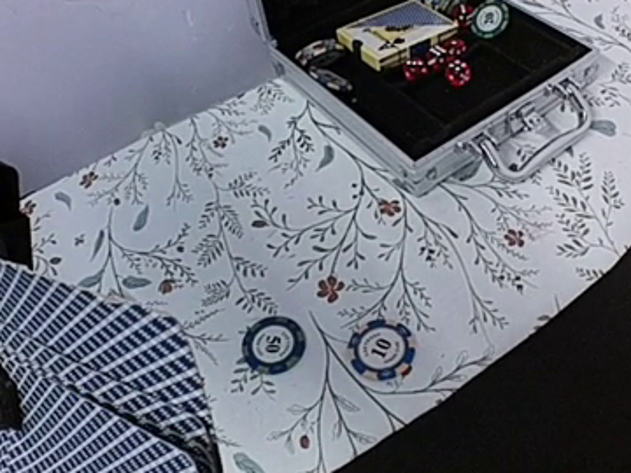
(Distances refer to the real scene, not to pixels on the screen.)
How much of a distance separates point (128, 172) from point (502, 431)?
36.1 cm

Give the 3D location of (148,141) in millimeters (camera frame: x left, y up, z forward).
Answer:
(149, 84, 514)

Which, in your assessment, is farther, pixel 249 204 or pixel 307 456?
pixel 249 204

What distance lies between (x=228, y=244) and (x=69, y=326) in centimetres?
32.0

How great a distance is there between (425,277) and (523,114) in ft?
0.474

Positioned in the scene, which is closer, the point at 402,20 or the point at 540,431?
the point at 540,431

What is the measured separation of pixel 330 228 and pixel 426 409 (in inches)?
5.80

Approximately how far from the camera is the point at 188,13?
1.704 feet

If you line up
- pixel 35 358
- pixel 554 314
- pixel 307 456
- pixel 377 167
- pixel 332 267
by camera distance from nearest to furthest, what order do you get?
pixel 35 358 → pixel 307 456 → pixel 554 314 → pixel 332 267 → pixel 377 167

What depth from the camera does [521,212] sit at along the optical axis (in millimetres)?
390

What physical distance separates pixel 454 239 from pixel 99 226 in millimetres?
274

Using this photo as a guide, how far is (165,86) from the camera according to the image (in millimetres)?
560

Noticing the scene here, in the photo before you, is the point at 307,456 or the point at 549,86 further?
the point at 549,86

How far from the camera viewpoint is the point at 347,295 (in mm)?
378

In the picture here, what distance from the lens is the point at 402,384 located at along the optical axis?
1.093 ft

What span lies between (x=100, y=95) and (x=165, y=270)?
8.69 inches

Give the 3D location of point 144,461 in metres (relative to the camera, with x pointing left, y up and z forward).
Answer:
(0.031, -0.041, 0.101)

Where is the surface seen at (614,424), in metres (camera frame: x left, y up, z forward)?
(-0.162, -0.104, 0.287)

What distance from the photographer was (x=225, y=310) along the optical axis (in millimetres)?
387

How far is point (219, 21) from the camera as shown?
539mm

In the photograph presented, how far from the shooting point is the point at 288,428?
0.329 meters

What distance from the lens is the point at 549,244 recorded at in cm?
37.1

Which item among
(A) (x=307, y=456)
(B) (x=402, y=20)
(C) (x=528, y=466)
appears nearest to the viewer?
(C) (x=528, y=466)
